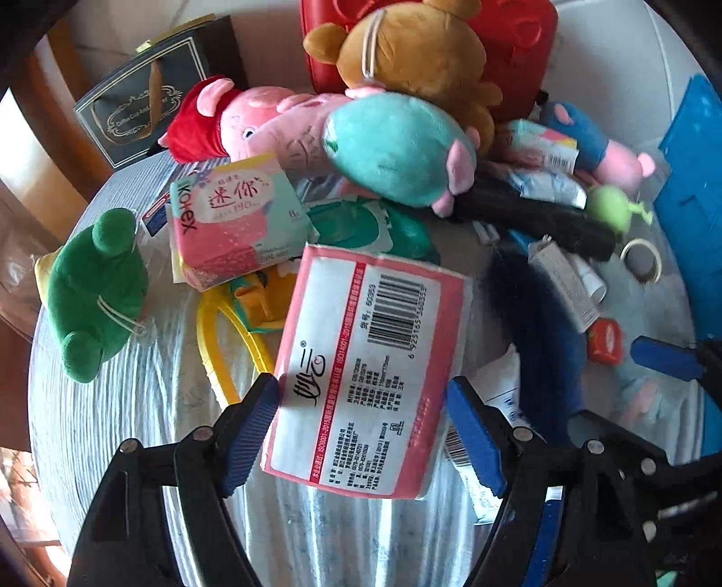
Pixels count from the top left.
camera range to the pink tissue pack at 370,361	11.4 cm.
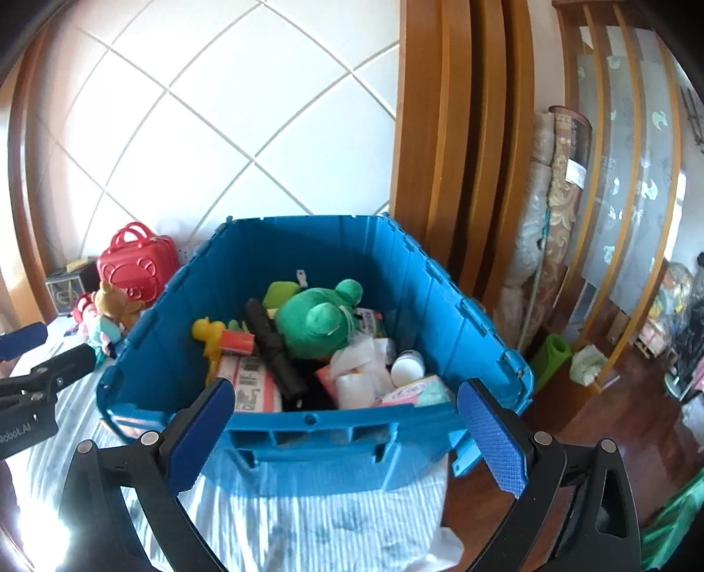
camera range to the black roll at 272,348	32.1 cm.
